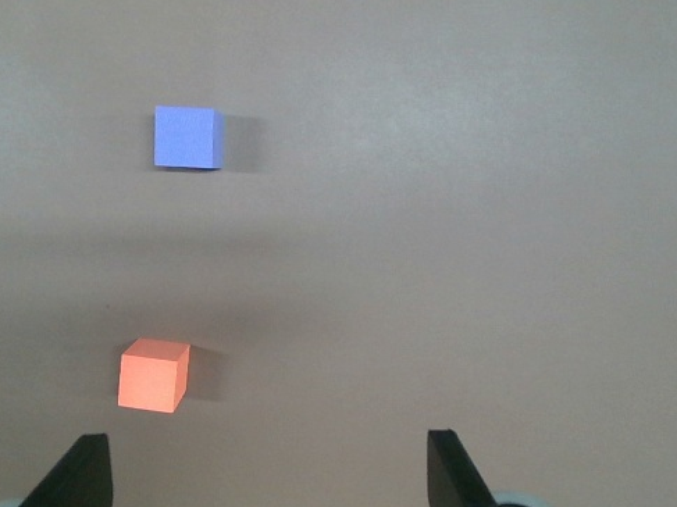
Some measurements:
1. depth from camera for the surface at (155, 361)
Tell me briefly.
Its depth is about 573 mm.
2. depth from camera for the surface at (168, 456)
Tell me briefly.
Its depth is about 654 mm.
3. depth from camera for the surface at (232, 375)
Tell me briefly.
Its depth is about 640 mm.
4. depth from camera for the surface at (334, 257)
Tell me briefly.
Its depth is about 622 mm.
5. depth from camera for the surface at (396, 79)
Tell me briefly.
Its depth is about 592 mm.
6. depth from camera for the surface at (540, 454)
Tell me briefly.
Its depth is about 671 mm.
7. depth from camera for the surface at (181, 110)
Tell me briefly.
I'd estimate 531 mm.
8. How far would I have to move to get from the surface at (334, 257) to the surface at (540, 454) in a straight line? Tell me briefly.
About 351 mm, straight-line.
